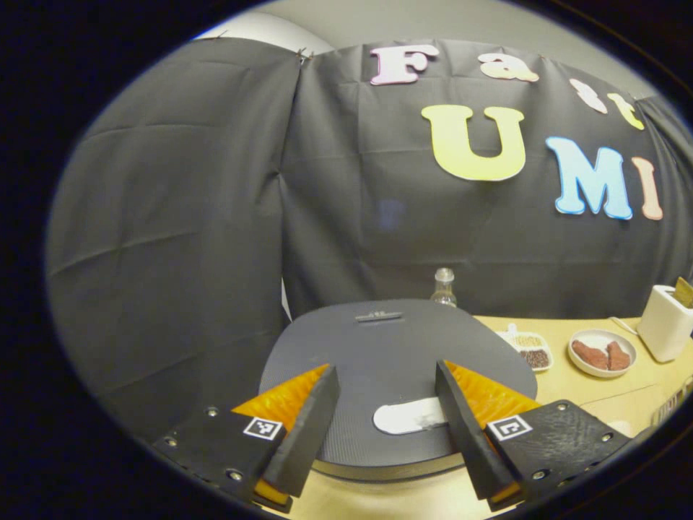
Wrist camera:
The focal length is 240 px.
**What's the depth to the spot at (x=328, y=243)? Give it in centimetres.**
79.0 centimetres

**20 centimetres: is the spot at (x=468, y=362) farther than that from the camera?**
no

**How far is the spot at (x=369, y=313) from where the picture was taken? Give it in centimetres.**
26.5 centimetres

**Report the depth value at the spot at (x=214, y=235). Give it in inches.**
24.9 inches

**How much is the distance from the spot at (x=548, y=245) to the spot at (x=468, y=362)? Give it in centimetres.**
66.1 centimetres

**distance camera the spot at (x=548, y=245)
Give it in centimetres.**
51.3 centimetres

